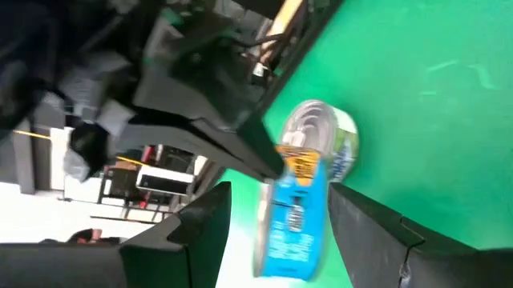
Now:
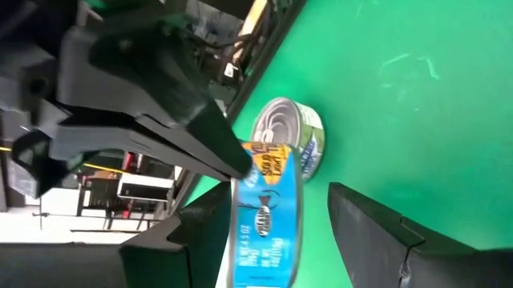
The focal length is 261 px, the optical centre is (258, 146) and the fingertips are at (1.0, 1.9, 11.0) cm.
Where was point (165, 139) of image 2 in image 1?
[213, 140]
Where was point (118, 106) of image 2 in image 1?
[180, 109]
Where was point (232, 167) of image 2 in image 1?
[271, 169]
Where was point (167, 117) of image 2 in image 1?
[221, 122]
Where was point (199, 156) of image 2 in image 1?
[243, 157]
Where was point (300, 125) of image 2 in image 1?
[332, 128]
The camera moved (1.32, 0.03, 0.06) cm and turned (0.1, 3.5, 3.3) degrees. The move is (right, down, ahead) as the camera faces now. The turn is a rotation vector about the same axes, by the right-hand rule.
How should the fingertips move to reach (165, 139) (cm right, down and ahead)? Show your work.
In image 1: (213, 140)
Lens distortion: small
With the camera's turn undone = (213, 140) rotated by (-0.1, -3.5, -3.3) degrees = (196, 143)
Shift in x = 196 - 165 = 31 px
Pixels from centre = 196 - 258 = -62 px
Depth = (focal length * move right - pixels from centre * move ahead) / shift = (261 * 1.32 - (-62) * 0.06) / 31 = (344.52 - (-3.72)) / 31 = 348.24 / 31 = 11.2 cm
Right of the camera = (x - centre x) * depth / focal length = (165 - 258) * 11.2 / 261 = -4.0 cm
Down from the camera = (y - centre y) * depth / focal length = (139 - 146) * 11.2 / 261 = -0.3 cm
Offset = (right, down, depth) - fingertips = (-4.0, -0.3, 11.2) - (1.0, 1.9, 11.0) = (-5.0, -2.2, 0.2) cm
Between the fingers? no
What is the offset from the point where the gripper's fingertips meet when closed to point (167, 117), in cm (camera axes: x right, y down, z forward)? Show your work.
In image 1: (221, 122)
Lens distortion: small
With the camera's turn undone = (221, 122) rotated by (-0.1, -3.5, -3.3) degrees = (203, 125)
Shift in x = 203 - 167 = 36 px
Pixels from centre = 203 - 258 = -55 px
Depth = (focal length * move right - pixels from centre * move ahead) / shift = (261 * 1.32 - (-55) * 0.06) / 36 = (344.52 - (-3.3)) / 36 = 347.82 / 36 = 9.7 cm
Right of the camera = (x - centre x) * depth / focal length = (167 - 258) * 9.7 / 261 = -3.4 cm
Down from the camera = (y - centre y) * depth / focal length = (117 - 146) * 9.7 / 261 = -1.1 cm
Offset = (right, down, depth) - fingertips = (-3.4, -1.1, 9.7) - (1.0, 1.9, 11.0) = (-4.4, -3.0, -1.3) cm
Between the fingers? no
